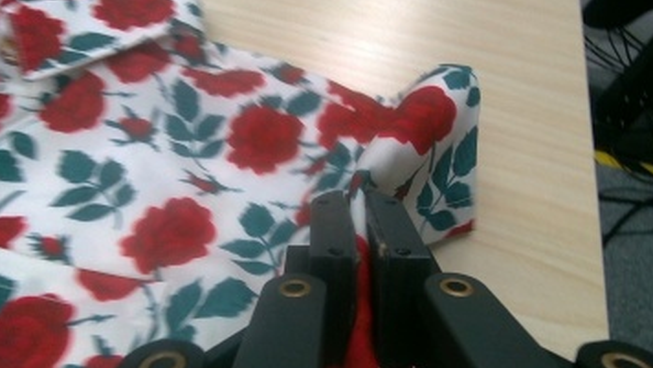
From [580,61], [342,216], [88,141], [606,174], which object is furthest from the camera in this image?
[606,174]

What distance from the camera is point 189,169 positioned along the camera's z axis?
174mm

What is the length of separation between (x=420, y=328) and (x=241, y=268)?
7.9 cm

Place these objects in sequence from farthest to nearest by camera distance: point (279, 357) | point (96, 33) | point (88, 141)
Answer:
point (96, 33), point (88, 141), point (279, 357)

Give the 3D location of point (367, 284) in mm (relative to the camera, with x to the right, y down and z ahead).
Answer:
(9, 23, 89)

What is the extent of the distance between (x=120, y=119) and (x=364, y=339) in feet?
0.529

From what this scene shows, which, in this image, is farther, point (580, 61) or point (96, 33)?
point (580, 61)

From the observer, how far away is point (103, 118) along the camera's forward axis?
0.186 m

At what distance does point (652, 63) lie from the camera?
3.584ft

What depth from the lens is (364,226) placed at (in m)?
0.108

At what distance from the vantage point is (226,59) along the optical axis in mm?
217

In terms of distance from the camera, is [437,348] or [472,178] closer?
[437,348]

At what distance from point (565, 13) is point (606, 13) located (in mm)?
1216

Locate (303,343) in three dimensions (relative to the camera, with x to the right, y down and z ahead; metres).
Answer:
(-0.003, 0.024, 0.059)

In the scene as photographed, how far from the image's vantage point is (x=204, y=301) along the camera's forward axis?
12.6cm

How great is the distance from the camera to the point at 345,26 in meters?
0.257

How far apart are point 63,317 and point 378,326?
0.319 feet

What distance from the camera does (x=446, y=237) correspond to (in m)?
0.164

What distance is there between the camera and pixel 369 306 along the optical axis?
0.286 ft

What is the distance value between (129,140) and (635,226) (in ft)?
4.045

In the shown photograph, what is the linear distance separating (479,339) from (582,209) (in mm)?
151

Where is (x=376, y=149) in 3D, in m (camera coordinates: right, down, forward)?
(0.017, -0.012, 0.135)

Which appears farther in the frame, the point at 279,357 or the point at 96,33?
the point at 96,33
